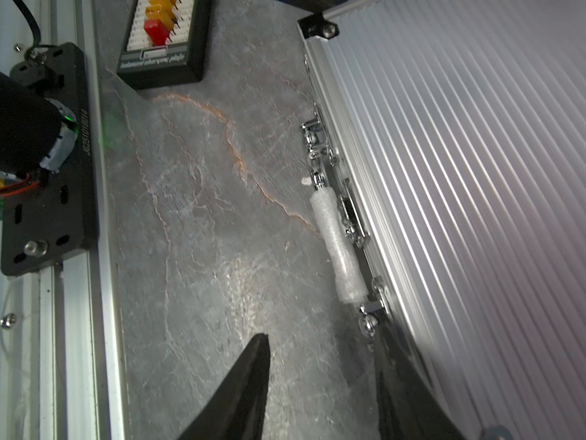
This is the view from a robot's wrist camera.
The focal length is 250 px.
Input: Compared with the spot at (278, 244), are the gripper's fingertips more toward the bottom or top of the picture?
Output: bottom
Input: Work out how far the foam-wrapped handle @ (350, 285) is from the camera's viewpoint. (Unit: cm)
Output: 13.4
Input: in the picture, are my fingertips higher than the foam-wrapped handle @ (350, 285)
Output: no
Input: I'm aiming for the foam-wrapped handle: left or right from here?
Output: right
